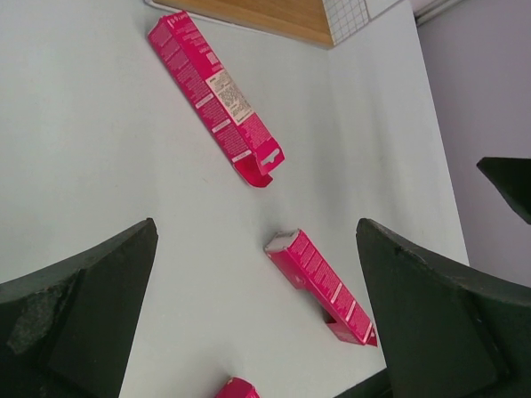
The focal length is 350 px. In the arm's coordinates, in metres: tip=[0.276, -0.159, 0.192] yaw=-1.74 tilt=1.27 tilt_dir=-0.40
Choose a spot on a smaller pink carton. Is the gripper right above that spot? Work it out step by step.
Smaller pink carton: at (233, 385)
Going straight down, the gripper lands at: (122, 262)
Gap right in the image ~ 0.108 m
Gap up in the image ~ -0.104 m
Image right, in the arm's axes = (cos(yaw), sin(yaw)) = (cos(-1.74), sin(-1.74)) = (-0.168, -0.986)
Image up, in the arm's axes = (-sin(yaw), cos(yaw)) = (0.986, -0.168)
Move = gap right * image right + gap up * image up = 0.108 * (-0.168, -0.986) + (-0.104) * (0.986, -0.168) = (-0.121, -0.089) m
New position = tip + move = (0.276, -0.159) + (-0.121, -0.089) = (0.155, -0.248) m
Distance to move = sqrt((-0.121)**2 + (-0.089)**2) = 0.150 m
Lined up (within 0.02 m)? 0.150 >= 0.02, so no
